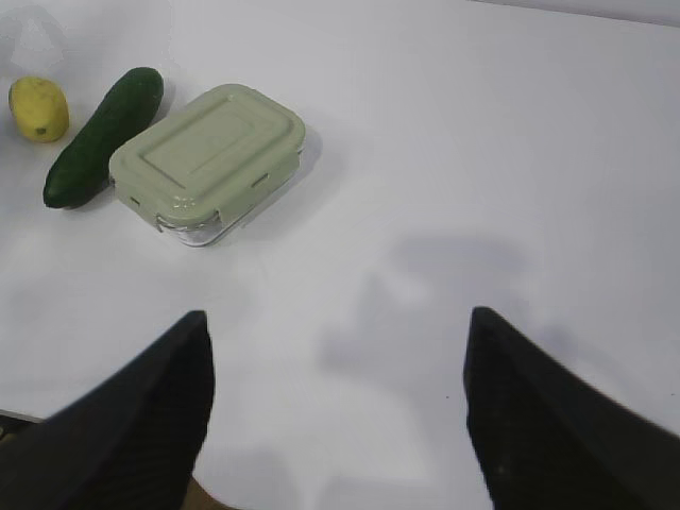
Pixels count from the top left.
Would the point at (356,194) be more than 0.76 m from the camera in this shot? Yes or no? no
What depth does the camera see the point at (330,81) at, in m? 0.542 m
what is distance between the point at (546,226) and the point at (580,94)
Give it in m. 0.187 m
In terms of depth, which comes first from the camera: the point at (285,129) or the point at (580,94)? the point at (285,129)
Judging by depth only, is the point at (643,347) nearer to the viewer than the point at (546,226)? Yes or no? yes
